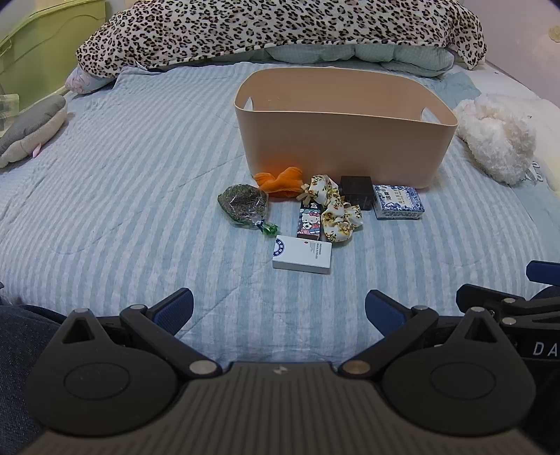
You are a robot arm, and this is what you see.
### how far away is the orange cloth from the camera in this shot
31.3 cm.

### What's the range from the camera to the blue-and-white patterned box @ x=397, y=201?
30.6 cm from the camera.

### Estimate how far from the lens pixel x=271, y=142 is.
The camera is 30.0 cm from pixel x=271, y=142.

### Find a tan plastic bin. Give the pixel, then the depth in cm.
x=343, y=147, 29.4 cm

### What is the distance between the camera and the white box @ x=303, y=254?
Maybe 27.1 cm.

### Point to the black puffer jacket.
I don't see any black puffer jacket in this image.

